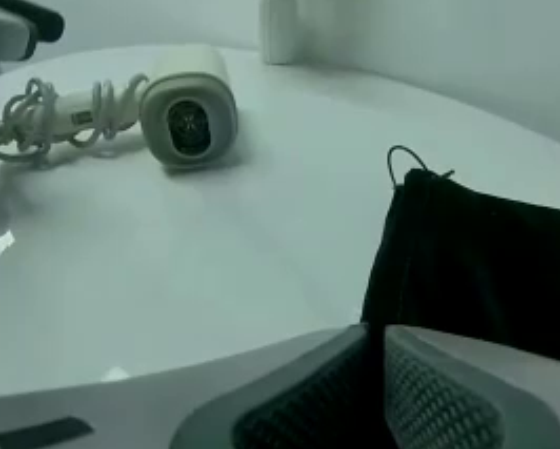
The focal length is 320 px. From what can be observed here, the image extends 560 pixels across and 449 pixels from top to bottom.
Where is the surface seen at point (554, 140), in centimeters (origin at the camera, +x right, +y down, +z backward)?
(36.1, -10.3, -31.1)

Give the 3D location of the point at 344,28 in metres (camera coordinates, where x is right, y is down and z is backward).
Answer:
(0.083, -0.291, -0.414)

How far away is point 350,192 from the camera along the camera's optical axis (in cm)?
23.1

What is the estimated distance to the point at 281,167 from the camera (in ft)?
0.852

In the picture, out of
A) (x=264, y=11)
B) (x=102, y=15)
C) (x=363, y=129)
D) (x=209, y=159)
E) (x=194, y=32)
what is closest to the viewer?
(x=209, y=159)

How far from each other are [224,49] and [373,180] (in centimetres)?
46.9

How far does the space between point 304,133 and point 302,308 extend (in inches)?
7.30

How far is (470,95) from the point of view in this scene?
13.91 inches

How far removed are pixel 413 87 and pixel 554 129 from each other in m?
0.211

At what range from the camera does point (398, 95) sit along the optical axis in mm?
373

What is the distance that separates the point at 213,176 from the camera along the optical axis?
0.837 ft

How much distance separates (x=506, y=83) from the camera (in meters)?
0.313

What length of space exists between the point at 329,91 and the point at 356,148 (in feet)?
0.474

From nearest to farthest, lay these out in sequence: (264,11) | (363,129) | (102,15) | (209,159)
(209,159) < (363,129) < (264,11) < (102,15)

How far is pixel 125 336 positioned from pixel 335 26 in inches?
18.22

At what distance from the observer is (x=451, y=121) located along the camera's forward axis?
32.0 centimetres

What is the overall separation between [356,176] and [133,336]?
0.605ft

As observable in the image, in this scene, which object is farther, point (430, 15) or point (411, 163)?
point (430, 15)

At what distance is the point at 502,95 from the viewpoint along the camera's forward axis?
0.326 m

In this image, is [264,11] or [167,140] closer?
[167,140]

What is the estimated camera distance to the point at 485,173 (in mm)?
240

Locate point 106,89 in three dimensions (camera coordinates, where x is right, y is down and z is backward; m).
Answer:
(-0.151, -0.105, -0.253)

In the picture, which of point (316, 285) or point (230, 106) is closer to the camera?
point (316, 285)
